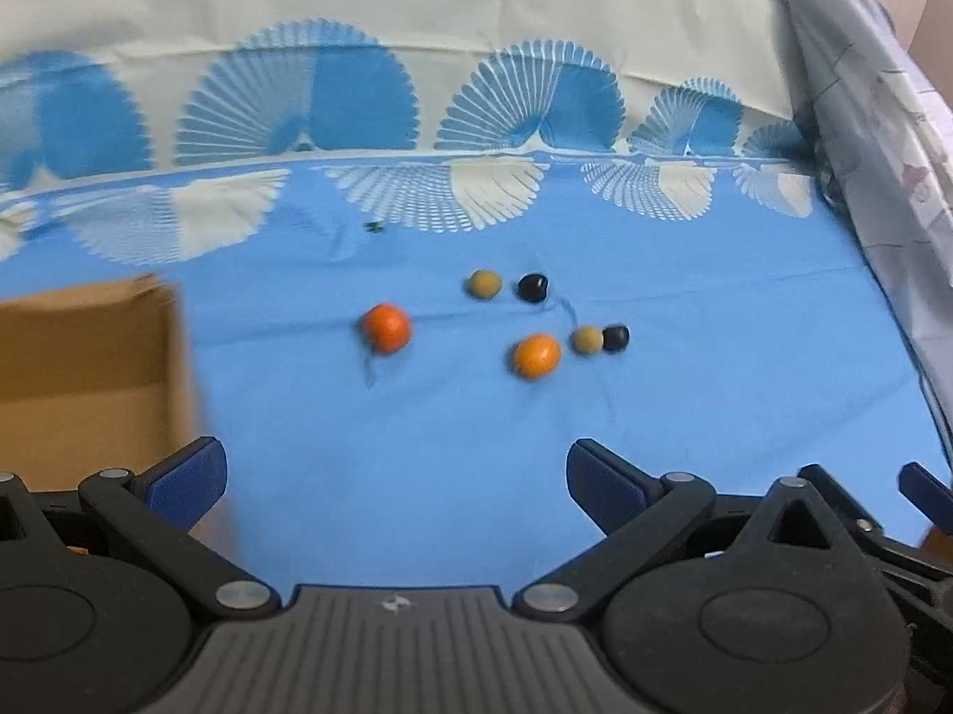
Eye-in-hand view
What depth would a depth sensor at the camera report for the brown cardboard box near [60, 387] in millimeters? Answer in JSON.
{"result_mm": 322}
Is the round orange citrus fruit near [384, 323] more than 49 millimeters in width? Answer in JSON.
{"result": false}
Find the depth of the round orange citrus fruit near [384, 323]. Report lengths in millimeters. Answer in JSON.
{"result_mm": 409}
